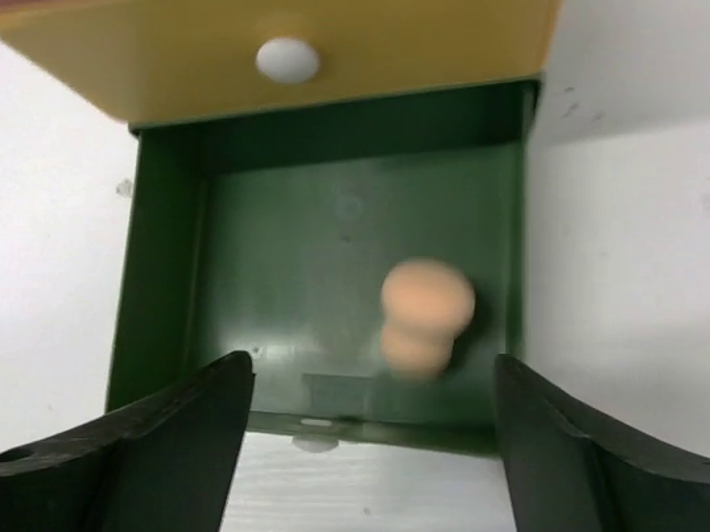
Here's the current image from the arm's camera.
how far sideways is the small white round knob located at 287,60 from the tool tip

left 3.1 cm

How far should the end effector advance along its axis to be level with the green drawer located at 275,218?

14.2 cm

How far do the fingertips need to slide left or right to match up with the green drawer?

left 6.0 cm

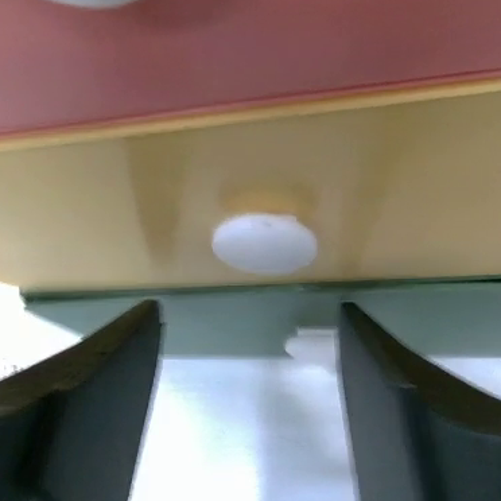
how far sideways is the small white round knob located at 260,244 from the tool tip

right 0.4 cm

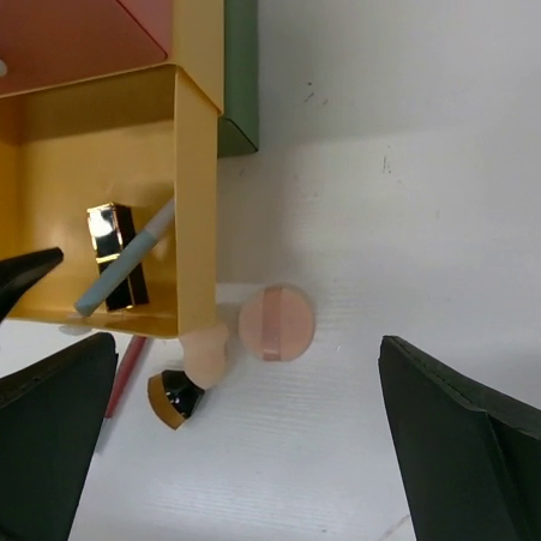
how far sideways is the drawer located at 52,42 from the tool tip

left 10.2 cm

